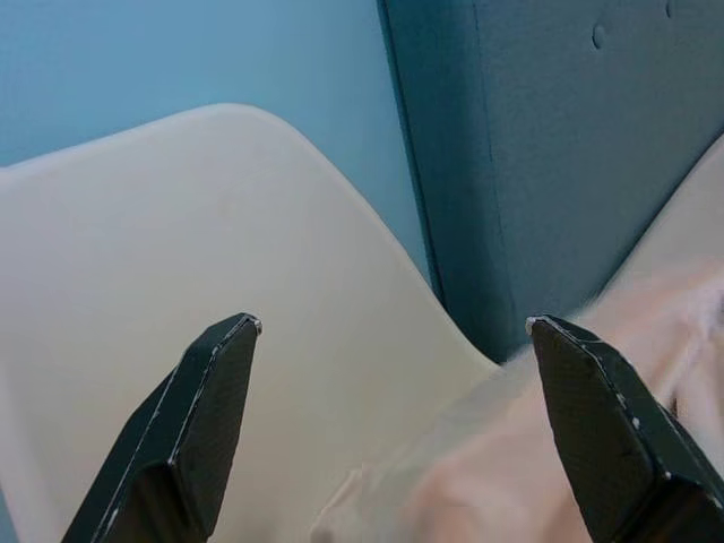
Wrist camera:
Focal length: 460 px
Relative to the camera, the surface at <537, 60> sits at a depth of 425 millimetres.
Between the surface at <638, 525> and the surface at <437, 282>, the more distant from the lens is the surface at <437, 282>.
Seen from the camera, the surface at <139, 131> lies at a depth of 289 millimetres.
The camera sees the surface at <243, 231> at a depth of 325 millimetres.
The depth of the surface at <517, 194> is 464 millimetres.
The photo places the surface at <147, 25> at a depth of 296 millimetres.
